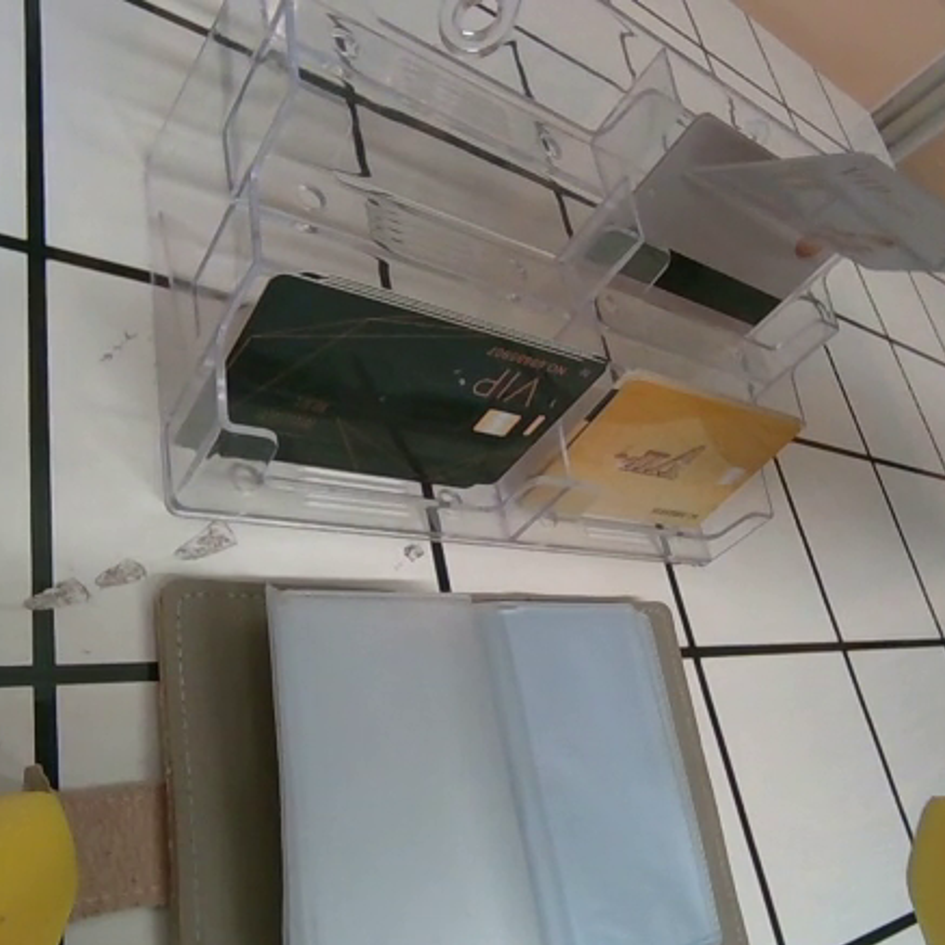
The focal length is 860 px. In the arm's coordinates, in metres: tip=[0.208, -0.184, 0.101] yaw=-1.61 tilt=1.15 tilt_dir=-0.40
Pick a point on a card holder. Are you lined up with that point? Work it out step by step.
Card holder: pixel (225, 866)
Going straight down, the gripper lands at: (180, 919)
Offset right in the picture ≈ 0.007 m
Offset up in the picture ≈ 0.010 m
Picture right, in the arm's axes = (cos(yaw), sin(yaw)) = (cos(-1.61), sin(-1.61)) = (-0.039, -0.999)
Picture up, in the arm's axes = (-sin(yaw), cos(yaw)) = (0.999, -0.039)
Move = offset right × picture right + offset up × picture up = 0.007 × (-0.039, -0.999) + 0.010 × (0.999, -0.039) = (0.010, -0.007) m
New position = tip + move = (0.208, -0.184) + (0.010, -0.007) = (0.218, -0.191) m
Distance to move = √(0.010² + (-0.007)²) = 0.012 m
Lined up (within 0.02 m)? 0.012 < 0.02, so yes
